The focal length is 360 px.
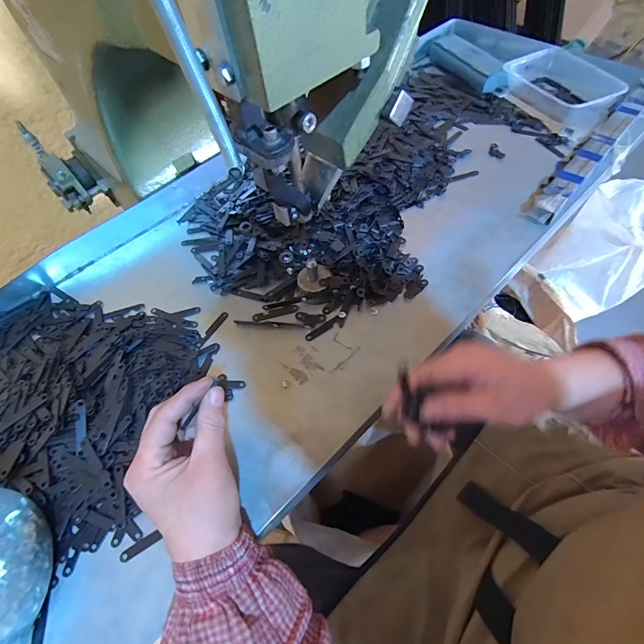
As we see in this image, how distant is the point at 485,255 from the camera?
432mm

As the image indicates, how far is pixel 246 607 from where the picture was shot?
23.5 centimetres

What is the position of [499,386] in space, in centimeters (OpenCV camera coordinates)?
(13.1, 4.8, 26.5)

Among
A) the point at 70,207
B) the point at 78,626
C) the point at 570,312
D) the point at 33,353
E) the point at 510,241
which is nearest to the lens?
the point at 78,626

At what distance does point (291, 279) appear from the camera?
17.20 inches

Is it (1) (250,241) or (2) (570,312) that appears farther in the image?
(2) (570,312)

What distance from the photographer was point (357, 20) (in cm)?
21.3

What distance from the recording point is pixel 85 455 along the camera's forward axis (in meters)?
0.328

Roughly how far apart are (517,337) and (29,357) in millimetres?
1016

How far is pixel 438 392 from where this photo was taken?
26.7 cm

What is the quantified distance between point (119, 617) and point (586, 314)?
62.08 inches

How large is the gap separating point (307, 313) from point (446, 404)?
19.0 centimetres

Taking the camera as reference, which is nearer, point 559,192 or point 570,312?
point 559,192

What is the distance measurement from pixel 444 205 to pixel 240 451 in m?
0.394

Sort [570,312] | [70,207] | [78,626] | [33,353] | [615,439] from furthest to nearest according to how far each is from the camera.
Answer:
[570,312] > [70,207] > [33,353] > [615,439] > [78,626]

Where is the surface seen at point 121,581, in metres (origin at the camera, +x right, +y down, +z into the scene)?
(-0.161, 0.209, 0.290)

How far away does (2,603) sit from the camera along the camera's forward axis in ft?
0.858

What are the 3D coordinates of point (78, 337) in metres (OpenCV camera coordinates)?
(-0.274, 0.018, 0.410)

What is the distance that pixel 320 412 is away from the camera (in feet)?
1.139

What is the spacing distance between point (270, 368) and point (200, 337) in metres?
0.092

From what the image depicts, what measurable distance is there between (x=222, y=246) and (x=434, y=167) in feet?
1.034

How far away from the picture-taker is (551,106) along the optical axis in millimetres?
559
